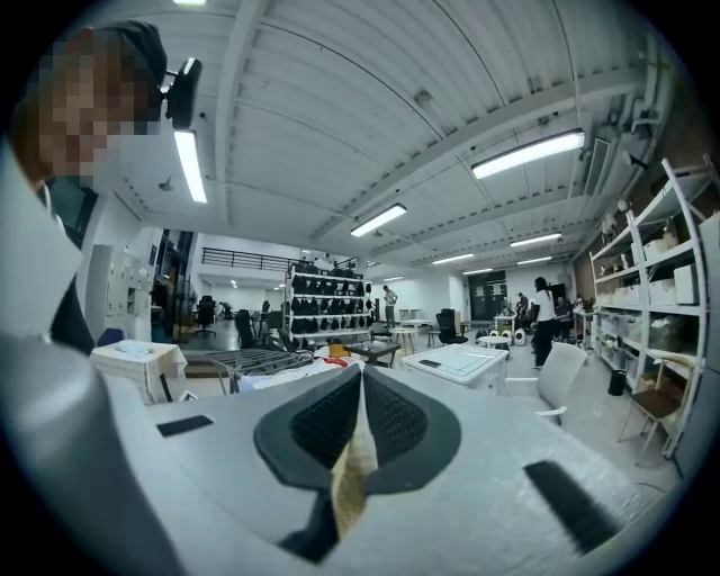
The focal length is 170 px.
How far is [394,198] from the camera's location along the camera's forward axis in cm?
254.4

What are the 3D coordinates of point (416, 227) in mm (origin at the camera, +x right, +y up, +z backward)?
(1228, 1218, -3623)

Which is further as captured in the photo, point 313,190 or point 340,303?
point 340,303

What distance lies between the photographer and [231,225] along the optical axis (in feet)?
9.591

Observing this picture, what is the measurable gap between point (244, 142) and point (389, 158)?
166.1 centimetres

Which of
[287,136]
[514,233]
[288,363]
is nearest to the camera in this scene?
[288,363]

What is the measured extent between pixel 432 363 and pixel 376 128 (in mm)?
2198

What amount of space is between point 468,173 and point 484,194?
64.4cm

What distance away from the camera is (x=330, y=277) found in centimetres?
372.1

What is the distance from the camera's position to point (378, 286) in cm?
562.9

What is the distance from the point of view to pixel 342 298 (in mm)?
3884

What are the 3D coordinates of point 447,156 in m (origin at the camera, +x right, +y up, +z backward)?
(0.894, 1.316, -1.435)

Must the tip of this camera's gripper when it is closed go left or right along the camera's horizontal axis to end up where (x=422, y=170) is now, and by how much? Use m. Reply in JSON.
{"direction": "right", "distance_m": 0.697}

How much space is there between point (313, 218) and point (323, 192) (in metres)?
0.894

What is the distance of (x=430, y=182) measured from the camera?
213.7 centimetres

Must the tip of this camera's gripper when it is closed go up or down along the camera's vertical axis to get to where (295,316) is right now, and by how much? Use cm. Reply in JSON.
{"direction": "down", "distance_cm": 62.8}

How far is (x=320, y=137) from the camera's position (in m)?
1.431

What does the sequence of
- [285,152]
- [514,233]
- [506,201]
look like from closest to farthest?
[285,152], [506,201], [514,233]

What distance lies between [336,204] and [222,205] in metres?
1.879

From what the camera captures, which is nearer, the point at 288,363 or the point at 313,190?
the point at 288,363

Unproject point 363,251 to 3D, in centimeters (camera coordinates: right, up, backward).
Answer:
(4.8, 88.4, -486.2)

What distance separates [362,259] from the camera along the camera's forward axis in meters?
4.834

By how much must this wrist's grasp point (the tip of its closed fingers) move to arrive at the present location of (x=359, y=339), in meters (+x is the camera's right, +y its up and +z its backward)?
(-0.073, -1.554, -4.483)

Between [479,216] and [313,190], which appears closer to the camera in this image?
[313,190]

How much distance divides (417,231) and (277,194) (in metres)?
3.056

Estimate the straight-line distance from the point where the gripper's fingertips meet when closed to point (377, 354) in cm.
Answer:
212.0

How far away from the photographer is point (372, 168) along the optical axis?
1917 millimetres
